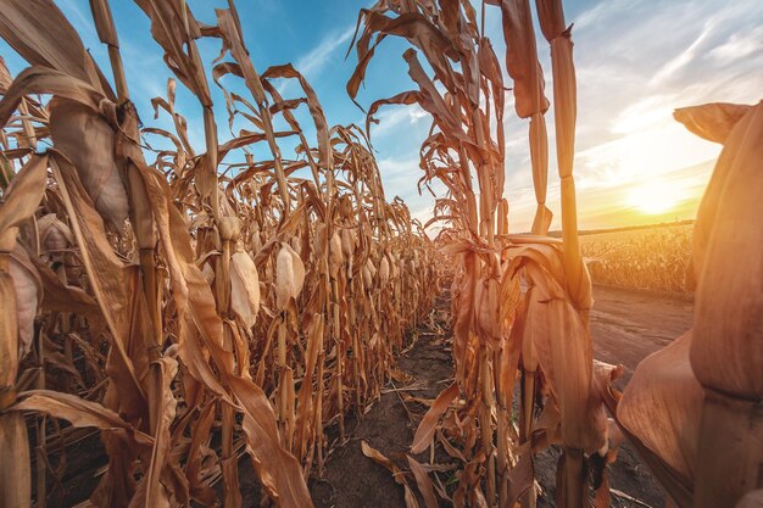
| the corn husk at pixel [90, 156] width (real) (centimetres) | 6.6 |
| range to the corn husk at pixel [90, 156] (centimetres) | 47.9 |
